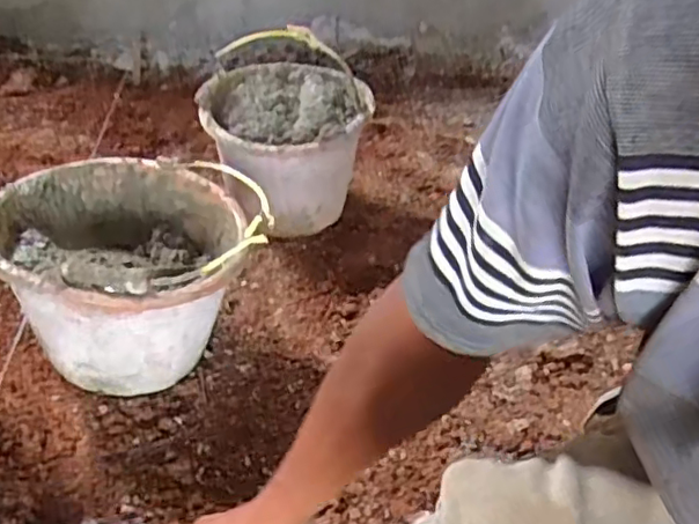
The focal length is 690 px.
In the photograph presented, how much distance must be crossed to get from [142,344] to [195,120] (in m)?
0.766

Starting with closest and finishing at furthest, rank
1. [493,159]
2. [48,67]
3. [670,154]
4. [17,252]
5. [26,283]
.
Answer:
1. [670,154]
2. [493,159]
3. [26,283]
4. [17,252]
5. [48,67]

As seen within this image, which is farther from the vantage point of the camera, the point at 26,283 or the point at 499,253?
the point at 26,283

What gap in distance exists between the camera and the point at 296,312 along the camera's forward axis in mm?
916

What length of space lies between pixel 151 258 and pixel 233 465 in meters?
0.263

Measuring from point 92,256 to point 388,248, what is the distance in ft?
1.517

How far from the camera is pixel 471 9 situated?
174.0 cm

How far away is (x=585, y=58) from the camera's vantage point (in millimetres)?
235

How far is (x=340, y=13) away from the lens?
1621 mm

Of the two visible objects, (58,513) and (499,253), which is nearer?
(499,253)

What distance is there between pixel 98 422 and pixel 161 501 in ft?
0.419

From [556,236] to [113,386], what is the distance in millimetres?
600

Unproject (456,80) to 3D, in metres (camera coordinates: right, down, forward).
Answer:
(0.255, -0.438, 1.711)

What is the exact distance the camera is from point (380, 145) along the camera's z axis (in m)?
1.346

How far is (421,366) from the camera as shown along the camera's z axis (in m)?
0.477

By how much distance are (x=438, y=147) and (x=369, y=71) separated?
418mm

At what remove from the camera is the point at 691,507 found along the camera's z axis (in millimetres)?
267

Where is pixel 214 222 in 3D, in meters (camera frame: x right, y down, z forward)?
(-0.161, -0.046, 0.807)

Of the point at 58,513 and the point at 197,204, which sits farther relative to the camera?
the point at 197,204

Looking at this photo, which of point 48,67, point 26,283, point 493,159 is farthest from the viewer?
point 48,67

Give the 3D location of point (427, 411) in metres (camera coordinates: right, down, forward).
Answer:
(0.055, 0.108, 0.493)

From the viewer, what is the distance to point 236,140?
935 mm

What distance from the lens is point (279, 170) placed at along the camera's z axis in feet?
3.096
